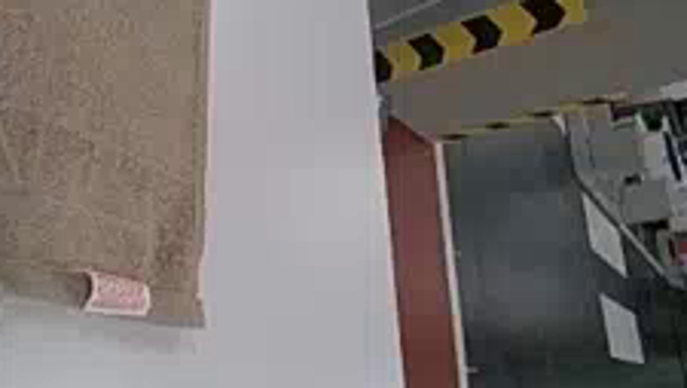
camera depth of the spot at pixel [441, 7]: 227.7cm
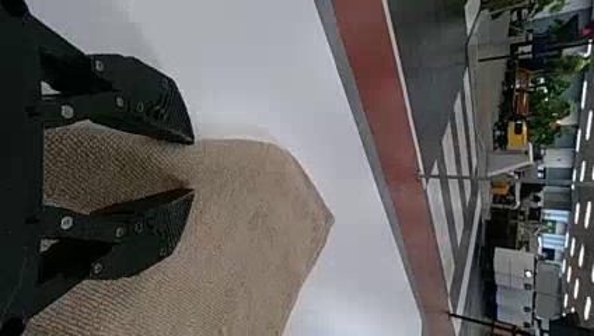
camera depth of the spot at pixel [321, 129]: 35.4cm
